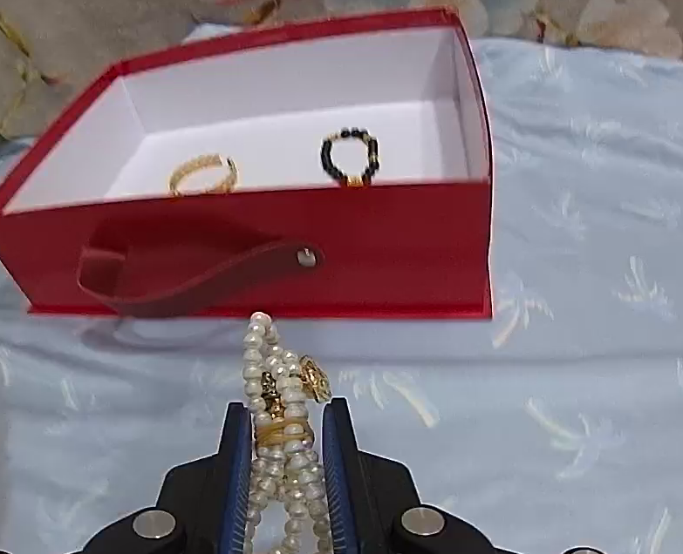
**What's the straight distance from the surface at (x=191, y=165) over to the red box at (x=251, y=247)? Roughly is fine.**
Roughly 20 cm.

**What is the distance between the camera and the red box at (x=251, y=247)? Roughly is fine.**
Estimated at 29 cm.

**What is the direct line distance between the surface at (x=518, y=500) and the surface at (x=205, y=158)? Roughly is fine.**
approx 37 cm

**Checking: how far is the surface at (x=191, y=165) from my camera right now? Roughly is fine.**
The camera is 45 cm from the surface at (x=191, y=165).

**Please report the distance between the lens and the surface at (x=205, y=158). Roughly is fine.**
It's 45 cm away.

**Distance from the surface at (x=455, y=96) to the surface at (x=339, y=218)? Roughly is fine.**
About 26 cm.

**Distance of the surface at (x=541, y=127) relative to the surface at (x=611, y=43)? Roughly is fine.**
Somewhere around 19 cm.

